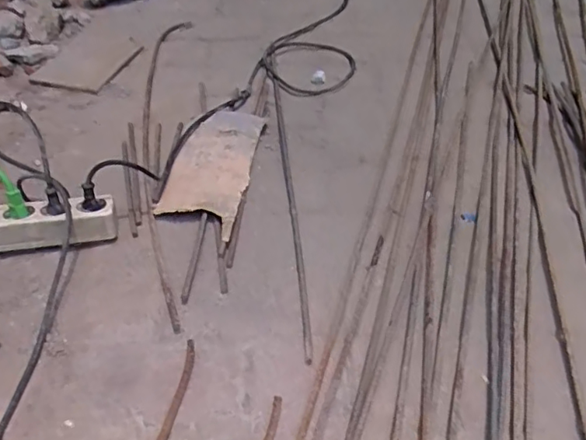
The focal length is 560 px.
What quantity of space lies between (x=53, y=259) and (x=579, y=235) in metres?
0.69

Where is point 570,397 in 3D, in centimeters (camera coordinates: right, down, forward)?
(28.4, 18.2, 57.4)

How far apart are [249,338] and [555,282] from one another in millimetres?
373

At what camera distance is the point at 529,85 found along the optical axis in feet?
3.26

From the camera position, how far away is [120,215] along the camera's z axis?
776 mm

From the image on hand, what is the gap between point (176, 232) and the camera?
0.74 meters

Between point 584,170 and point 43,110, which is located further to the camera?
point 43,110

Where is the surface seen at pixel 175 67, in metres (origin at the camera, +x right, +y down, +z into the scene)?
(-0.226, -0.293, 1.075)

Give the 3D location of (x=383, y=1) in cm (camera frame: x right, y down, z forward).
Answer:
(20.0, -48.2, 123.8)

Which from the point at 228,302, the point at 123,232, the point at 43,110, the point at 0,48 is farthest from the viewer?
the point at 0,48

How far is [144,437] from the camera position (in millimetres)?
557

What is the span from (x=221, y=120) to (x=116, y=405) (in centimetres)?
49.5

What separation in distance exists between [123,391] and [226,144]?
0.41 metres

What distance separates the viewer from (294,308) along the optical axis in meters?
0.66

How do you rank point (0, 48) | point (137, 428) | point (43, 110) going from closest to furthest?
point (137, 428) < point (43, 110) < point (0, 48)

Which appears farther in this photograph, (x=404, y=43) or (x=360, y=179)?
(x=404, y=43)

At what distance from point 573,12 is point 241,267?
0.99 meters

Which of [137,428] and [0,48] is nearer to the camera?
[137,428]

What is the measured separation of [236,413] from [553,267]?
1.389 ft

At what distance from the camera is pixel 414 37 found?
1.14m

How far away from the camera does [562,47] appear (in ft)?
3.57

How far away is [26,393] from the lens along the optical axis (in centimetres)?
58.3

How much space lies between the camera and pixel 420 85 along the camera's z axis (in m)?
1.01
